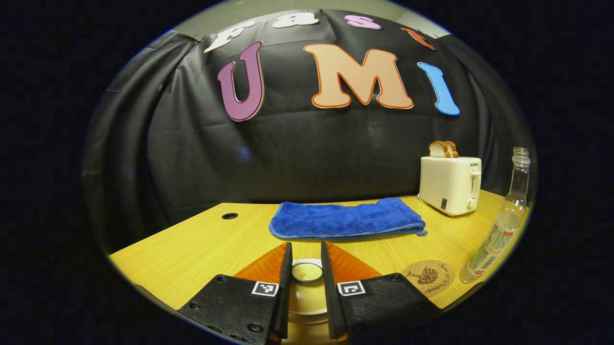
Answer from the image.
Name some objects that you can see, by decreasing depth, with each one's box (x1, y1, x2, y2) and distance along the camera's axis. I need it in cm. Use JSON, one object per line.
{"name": "decorative letter", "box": [218, 41, 264, 121], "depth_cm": 43.4}
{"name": "decorative letter", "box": [303, 44, 413, 109], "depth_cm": 34.2}
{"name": "blue towel", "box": [269, 198, 427, 239], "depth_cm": 27.0}

